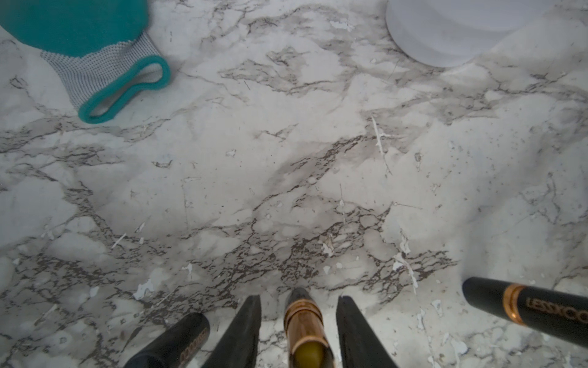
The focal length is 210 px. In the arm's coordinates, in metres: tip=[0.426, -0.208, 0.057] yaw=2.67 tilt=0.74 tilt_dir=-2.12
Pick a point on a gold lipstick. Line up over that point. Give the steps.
Gold lipstick: pixel (303, 328)
Spot straight below the gripper: (296, 303)
Error right in the image ≈ 0.001 m
Error up in the image ≈ -0.005 m
Image right, in the arm's axes = (cos(yaw), sin(yaw)) = (cos(2.67), sin(2.67)) = (-0.891, 0.454)
Image up, in the arm's axes = (-sin(yaw), cos(yaw)) = (-0.454, -0.891)
Move = error right × image right + error up × image up = 0.001 × (-0.891, 0.454) + (-0.005) × (-0.454, -0.891) = (0.001, 0.005) m
Target = tip + move = (0.426, -0.208) + (0.001, 0.005) = (0.427, -0.203) m
Length of the move = √(0.001² + 0.005²) = 0.005 m
Lined up already (within 0.02 m)? 0.005 < 0.02, so yes
